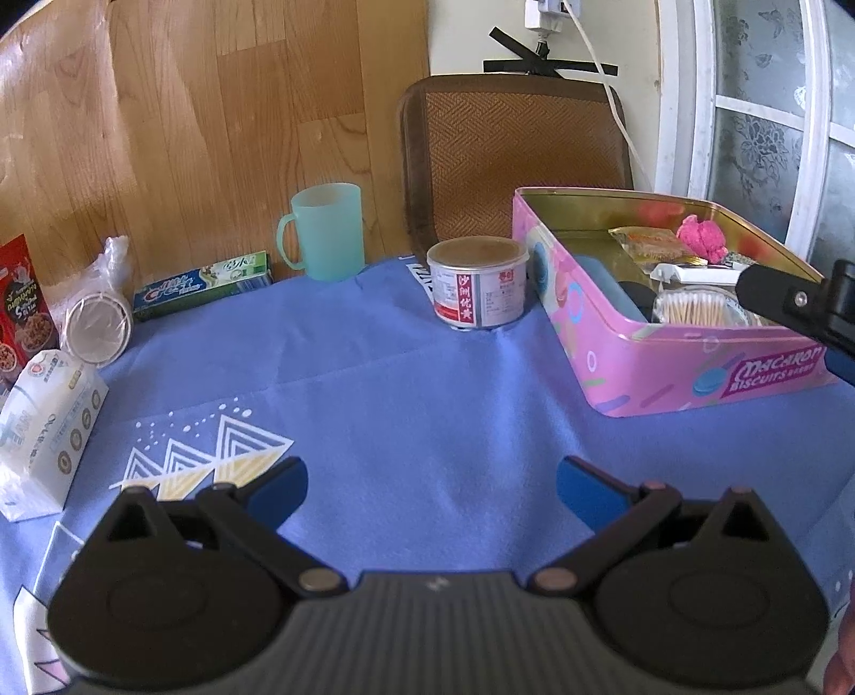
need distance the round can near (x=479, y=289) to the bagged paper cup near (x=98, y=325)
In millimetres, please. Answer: 422 mm.
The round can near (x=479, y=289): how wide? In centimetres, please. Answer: 7.9 cm.
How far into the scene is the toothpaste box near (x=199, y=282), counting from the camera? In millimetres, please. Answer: 431 mm.
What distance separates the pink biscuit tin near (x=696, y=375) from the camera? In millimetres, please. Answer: 213 mm.
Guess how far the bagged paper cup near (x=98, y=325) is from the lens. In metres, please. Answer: 0.329 m.
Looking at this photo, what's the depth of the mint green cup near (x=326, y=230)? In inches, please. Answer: 16.3 in.
